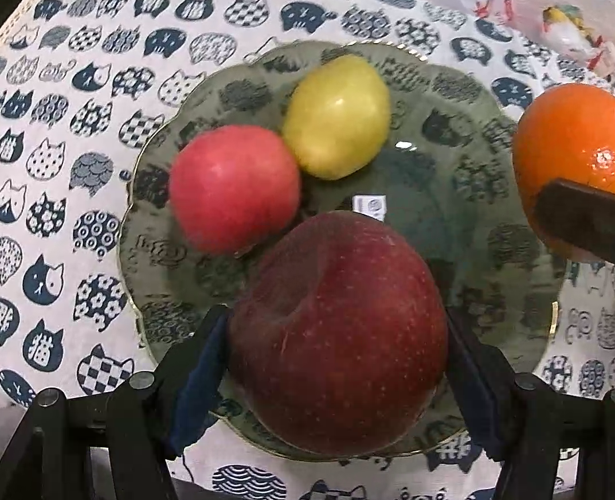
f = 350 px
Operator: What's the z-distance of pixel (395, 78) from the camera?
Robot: 0.210 meters
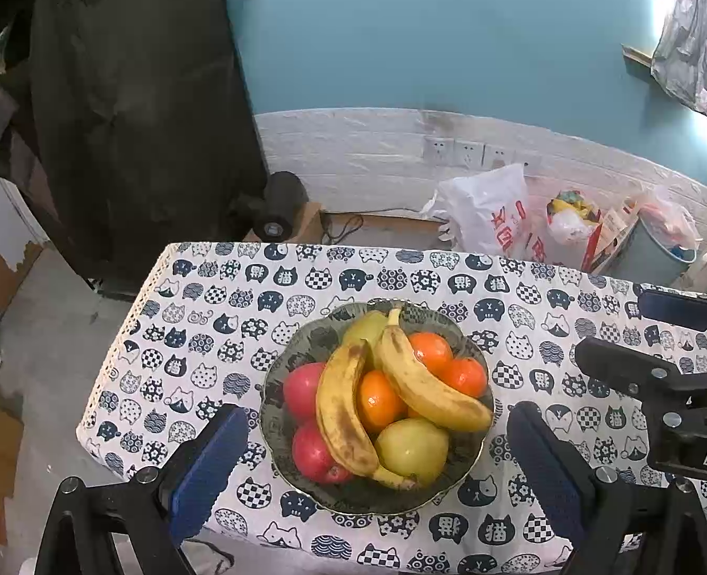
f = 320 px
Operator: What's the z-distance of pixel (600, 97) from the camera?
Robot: 0.551 meters
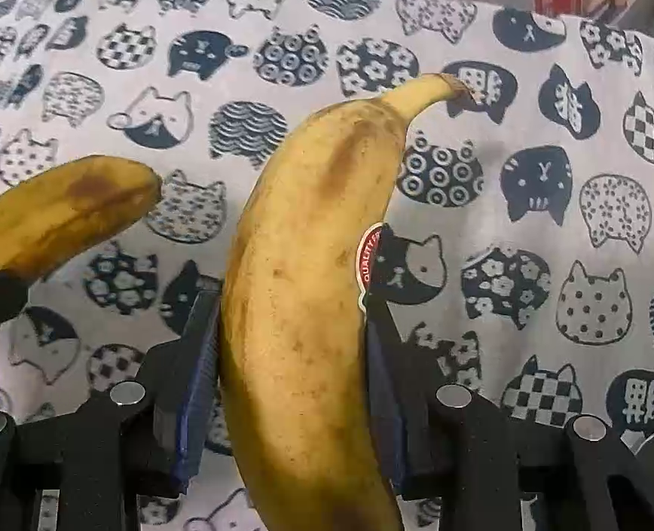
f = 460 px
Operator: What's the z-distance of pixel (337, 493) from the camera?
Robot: 0.095 meters
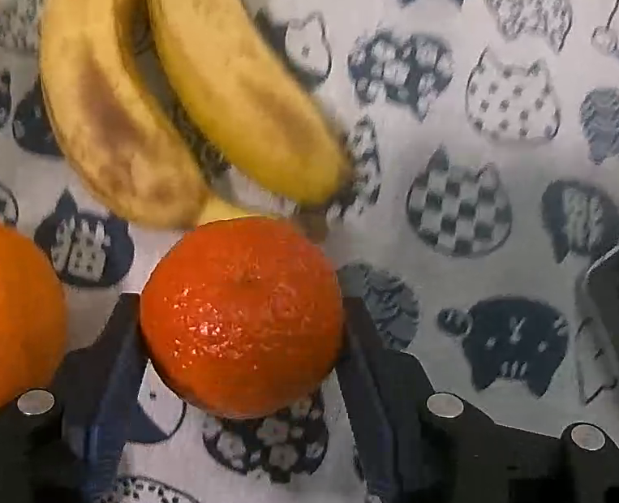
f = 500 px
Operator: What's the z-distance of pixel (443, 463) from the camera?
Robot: 0.074 meters
